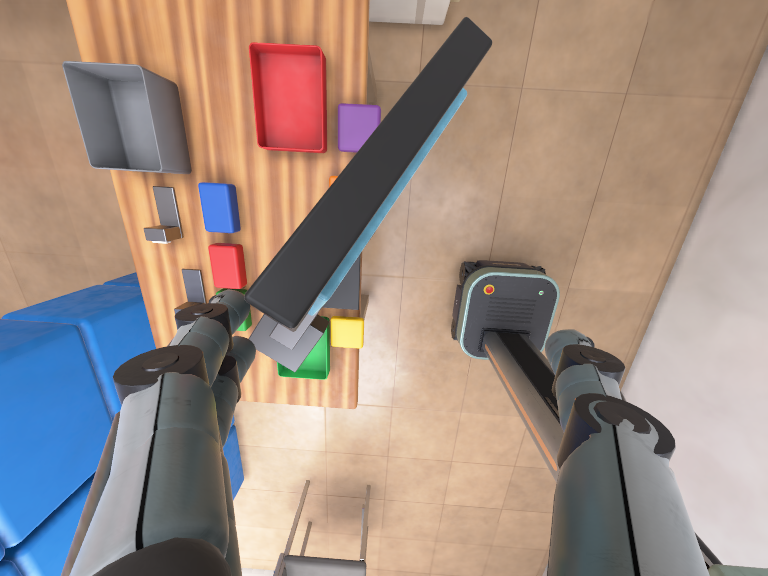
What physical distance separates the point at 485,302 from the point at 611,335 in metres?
0.913

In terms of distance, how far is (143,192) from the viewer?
0.662 meters

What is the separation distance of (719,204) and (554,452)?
4.738 ft

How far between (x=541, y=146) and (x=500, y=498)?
2.378 m

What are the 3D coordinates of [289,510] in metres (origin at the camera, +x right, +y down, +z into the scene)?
(-0.758, 1.784, 2.220)

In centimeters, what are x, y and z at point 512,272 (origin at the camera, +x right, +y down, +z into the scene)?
(57.7, -7.0, 124.3)

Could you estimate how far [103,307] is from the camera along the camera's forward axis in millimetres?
1009

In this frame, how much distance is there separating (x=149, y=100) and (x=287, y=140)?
246 mm

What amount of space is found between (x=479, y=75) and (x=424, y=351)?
1400 mm

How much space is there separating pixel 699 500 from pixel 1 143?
12.254ft

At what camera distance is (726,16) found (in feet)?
3.623

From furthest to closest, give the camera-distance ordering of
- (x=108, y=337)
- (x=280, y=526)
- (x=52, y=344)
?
(x=280, y=526) > (x=108, y=337) > (x=52, y=344)

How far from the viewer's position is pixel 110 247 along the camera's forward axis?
60.31 inches

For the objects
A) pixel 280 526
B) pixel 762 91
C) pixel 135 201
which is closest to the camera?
pixel 135 201

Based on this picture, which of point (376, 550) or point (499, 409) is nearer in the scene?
point (499, 409)

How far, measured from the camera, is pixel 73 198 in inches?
57.05

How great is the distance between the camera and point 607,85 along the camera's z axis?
1196 millimetres

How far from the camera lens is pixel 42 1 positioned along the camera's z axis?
117.4 centimetres

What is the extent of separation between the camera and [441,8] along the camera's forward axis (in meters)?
1.039

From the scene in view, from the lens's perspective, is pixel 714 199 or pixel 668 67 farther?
pixel 714 199

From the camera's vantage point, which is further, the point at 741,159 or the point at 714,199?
the point at 714,199

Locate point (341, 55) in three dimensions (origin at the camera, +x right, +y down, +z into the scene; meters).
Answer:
(-0.085, -0.467, 0.556)

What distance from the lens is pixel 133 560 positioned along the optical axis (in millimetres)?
32
